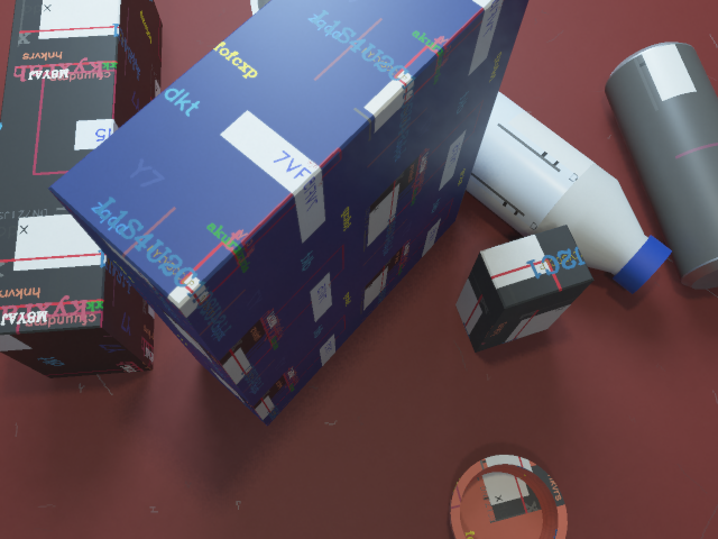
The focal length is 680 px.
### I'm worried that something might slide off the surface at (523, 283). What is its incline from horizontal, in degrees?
0°

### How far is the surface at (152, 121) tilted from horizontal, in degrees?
0°

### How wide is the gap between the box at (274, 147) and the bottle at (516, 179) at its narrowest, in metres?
0.010 m

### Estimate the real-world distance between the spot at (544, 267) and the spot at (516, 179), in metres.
0.069 m

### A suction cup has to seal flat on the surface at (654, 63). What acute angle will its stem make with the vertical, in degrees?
24°

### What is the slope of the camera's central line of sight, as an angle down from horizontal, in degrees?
69°

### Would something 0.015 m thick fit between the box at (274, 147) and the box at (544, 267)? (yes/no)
yes

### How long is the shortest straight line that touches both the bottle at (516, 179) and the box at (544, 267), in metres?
0.011 m

